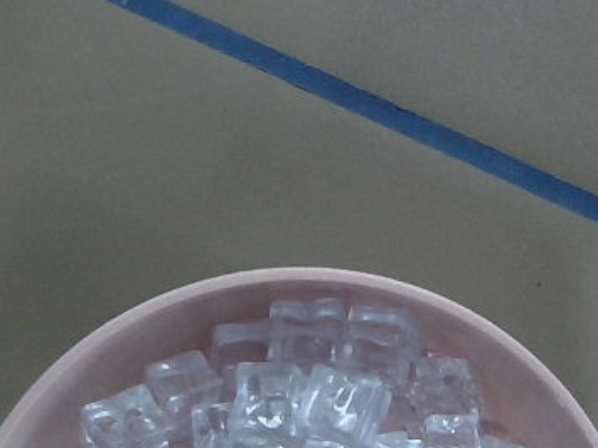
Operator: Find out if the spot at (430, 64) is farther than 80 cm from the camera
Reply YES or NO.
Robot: NO.
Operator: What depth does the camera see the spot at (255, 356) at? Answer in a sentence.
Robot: It's roughly 26.3 cm from the lens.
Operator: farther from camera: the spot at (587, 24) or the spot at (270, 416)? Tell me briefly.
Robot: The spot at (587, 24), by depth.
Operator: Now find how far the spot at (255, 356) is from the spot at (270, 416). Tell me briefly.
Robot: ~2.1 cm
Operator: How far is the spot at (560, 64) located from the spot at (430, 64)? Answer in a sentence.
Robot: My estimate is 5.3 cm.
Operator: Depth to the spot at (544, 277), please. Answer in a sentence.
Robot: It's 31.5 cm away.
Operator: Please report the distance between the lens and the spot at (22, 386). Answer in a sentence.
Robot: The camera is 32.0 cm from the spot at (22, 386).
